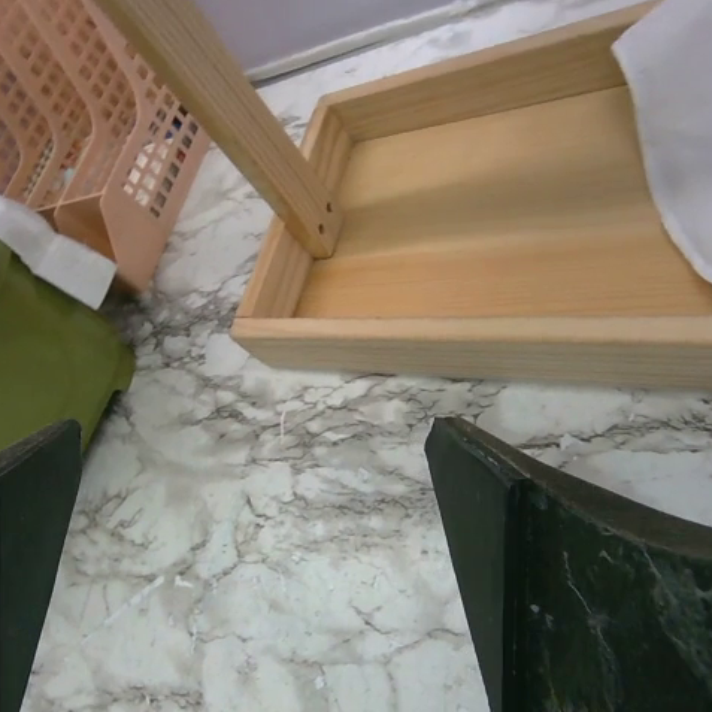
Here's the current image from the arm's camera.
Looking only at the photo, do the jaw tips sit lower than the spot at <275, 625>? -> no
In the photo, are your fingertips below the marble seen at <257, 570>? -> no
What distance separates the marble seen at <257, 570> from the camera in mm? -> 389
